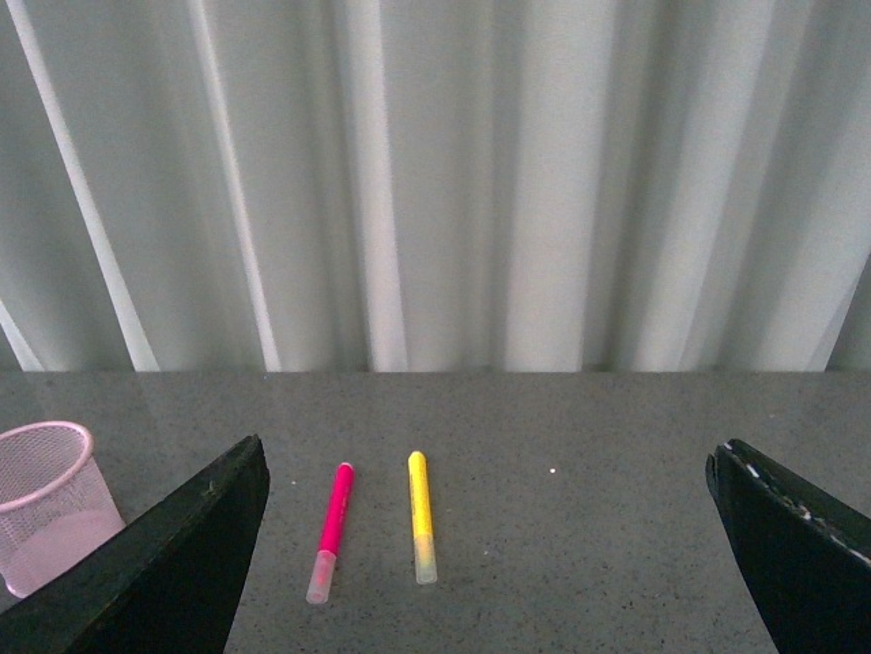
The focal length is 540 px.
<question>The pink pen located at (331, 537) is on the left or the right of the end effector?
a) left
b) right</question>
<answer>a</answer>
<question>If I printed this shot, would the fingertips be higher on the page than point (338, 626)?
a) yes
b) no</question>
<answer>a</answer>
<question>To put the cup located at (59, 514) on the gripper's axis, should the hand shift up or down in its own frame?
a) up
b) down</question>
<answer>b</answer>
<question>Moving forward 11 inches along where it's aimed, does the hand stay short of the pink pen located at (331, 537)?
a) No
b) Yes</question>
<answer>a</answer>
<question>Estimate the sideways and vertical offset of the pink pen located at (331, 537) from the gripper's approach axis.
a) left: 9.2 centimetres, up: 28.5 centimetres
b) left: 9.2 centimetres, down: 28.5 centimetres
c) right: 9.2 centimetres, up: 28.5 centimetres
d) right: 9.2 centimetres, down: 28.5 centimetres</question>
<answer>b</answer>
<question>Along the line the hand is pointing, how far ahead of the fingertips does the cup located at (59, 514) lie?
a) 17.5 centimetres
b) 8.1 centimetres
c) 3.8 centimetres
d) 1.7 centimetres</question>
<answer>a</answer>
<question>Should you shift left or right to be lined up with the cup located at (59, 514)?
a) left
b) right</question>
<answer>a</answer>
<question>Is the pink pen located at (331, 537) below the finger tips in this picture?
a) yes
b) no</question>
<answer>a</answer>
